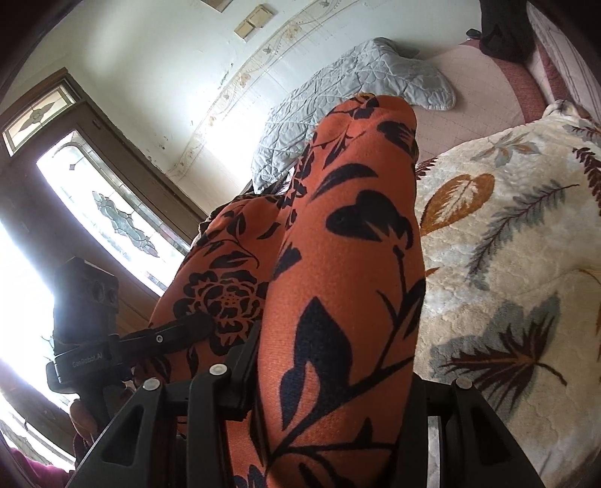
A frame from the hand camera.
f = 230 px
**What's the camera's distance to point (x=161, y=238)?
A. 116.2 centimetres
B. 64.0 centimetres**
A. 116.2 centimetres

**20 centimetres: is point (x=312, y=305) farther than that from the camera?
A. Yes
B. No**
B. No

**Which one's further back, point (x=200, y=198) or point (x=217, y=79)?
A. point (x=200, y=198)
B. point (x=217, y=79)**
A. point (x=200, y=198)

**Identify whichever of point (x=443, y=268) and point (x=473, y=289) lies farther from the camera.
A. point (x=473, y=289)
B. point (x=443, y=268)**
B. point (x=443, y=268)

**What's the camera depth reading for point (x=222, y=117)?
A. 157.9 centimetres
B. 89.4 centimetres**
B. 89.4 centimetres

